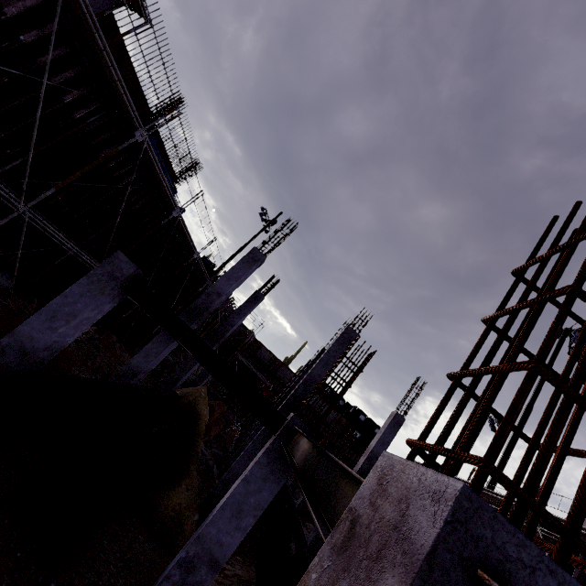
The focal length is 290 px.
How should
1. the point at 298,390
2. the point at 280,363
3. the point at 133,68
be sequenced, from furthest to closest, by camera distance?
the point at 280,363
the point at 133,68
the point at 298,390

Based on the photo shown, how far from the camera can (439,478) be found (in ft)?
3.10

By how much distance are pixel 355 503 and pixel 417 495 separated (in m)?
0.41

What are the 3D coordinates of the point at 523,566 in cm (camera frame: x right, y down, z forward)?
(62, 73, 79)

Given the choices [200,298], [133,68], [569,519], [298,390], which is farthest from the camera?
[133,68]

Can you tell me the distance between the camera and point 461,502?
2.71 feet

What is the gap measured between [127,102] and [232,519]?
10214mm

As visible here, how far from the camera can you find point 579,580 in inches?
330

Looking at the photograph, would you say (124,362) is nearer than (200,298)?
No

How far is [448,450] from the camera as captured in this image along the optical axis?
3.50ft

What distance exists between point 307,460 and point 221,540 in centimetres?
267

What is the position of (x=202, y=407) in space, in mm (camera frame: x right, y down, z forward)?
(-3477, 4430, 11297)

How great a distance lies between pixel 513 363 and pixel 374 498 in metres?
0.76

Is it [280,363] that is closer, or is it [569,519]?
[569,519]

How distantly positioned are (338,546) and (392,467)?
36 cm

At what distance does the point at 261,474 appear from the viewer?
512cm

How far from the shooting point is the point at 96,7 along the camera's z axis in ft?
37.5

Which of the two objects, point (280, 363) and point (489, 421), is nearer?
point (489, 421)

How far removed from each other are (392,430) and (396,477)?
1590 cm

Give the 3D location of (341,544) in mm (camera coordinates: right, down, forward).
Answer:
(191, 979, 1142)

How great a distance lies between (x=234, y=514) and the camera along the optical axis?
489 cm

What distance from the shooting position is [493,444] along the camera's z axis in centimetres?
96

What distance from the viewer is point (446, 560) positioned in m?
0.77
